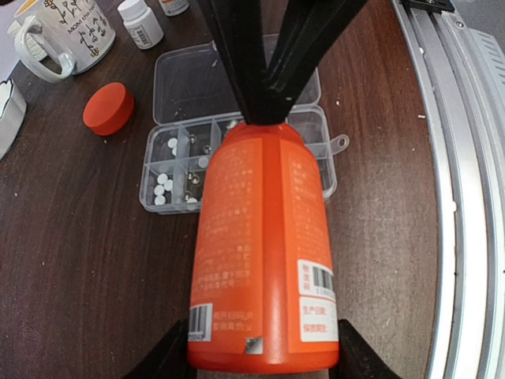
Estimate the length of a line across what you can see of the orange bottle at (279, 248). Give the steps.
True size: about 4.6 cm
Edges: (196, 248), (329, 248)
Apparent size = 329 - 196 = 133 px
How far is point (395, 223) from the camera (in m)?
0.15
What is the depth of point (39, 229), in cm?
19.9
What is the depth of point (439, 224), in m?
0.15
